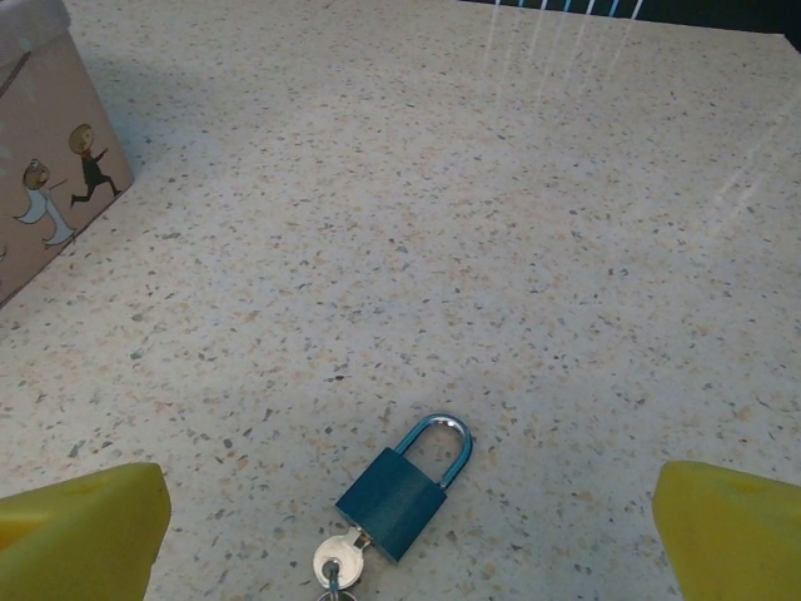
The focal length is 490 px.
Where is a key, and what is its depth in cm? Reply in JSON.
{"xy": [343, 550], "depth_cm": 13.9}
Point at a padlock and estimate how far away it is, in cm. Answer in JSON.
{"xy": [393, 500], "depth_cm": 14.5}
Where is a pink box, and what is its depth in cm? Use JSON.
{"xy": [65, 169], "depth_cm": 19.4}
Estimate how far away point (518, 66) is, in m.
0.33
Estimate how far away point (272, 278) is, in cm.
20.4
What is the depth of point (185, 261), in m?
0.21
